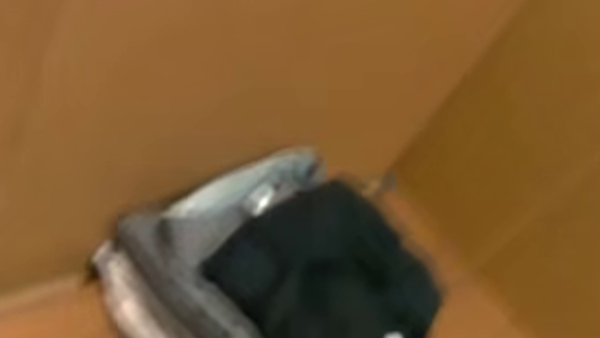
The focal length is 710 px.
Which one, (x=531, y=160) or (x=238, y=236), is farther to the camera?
(x=531, y=160)

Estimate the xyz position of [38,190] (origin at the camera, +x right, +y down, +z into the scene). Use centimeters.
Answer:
(-21.3, 1.8, 56.4)

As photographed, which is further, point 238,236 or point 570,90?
point 570,90

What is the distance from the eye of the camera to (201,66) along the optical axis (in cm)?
57.7

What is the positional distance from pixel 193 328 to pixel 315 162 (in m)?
0.26

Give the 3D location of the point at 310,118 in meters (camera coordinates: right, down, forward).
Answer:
(0.010, -0.055, 0.789)

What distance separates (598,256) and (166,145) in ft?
1.88

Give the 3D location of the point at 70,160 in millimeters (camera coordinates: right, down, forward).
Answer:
(-185, -7, 561)

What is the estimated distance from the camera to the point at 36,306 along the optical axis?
0.66 metres

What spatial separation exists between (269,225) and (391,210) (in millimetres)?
364

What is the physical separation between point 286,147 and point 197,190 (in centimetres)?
12.5

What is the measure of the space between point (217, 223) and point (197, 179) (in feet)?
0.18

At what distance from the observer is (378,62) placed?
780 mm

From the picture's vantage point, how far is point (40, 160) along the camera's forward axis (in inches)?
21.06

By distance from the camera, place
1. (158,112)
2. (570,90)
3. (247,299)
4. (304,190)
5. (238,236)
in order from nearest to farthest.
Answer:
(158,112)
(247,299)
(238,236)
(304,190)
(570,90)

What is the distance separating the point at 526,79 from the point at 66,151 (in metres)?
0.61

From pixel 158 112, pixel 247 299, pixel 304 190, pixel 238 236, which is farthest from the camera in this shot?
pixel 304 190

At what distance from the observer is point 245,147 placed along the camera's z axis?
74.6 cm

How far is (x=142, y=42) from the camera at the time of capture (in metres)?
0.51

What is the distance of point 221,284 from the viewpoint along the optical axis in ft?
2.18

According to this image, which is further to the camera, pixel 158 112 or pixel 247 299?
pixel 247 299

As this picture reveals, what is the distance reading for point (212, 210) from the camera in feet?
2.36

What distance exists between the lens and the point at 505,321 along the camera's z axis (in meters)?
1.00
